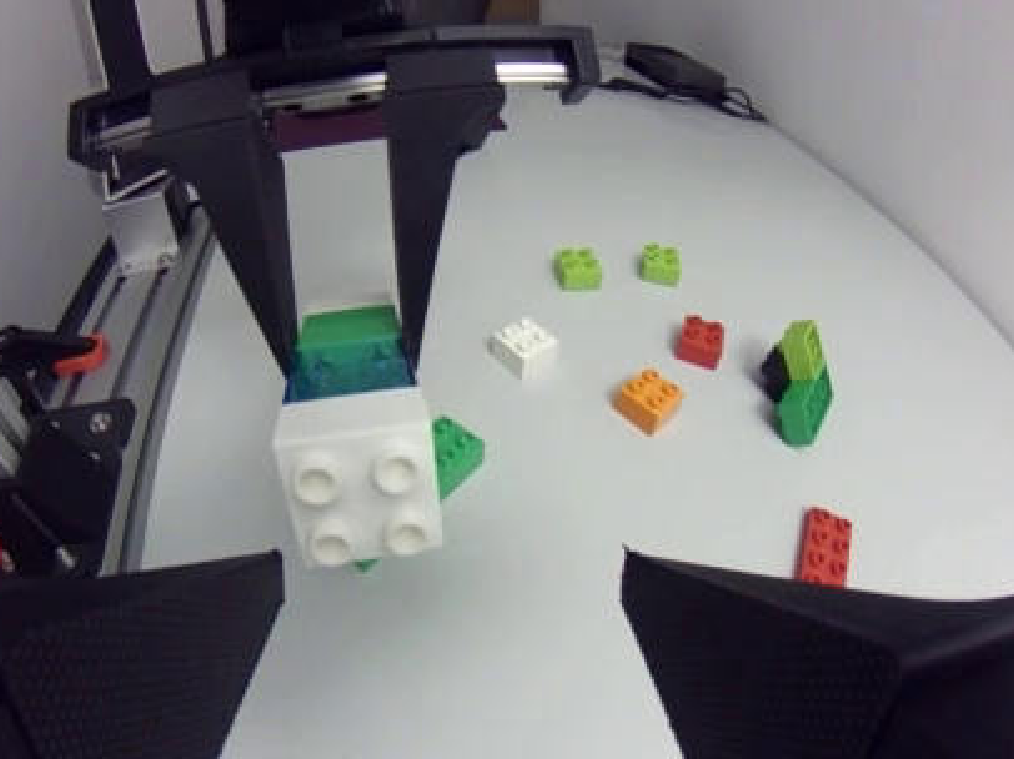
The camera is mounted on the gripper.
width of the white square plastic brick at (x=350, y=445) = 0.029m
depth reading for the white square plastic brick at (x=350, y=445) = 0.107m
